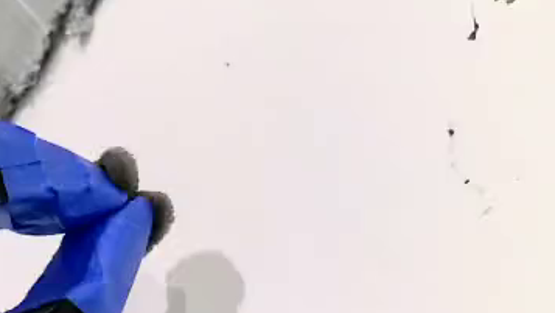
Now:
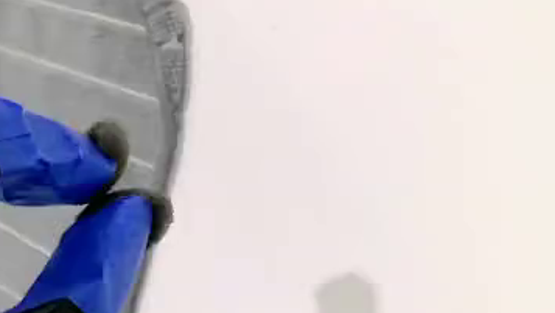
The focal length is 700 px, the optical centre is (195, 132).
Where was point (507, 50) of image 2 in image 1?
out of view
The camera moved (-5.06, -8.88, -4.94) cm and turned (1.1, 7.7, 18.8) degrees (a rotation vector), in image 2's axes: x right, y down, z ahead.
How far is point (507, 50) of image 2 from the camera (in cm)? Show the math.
Match in image 1: out of view, so can't triangulate
Depth by eye ≈ 18.0 cm
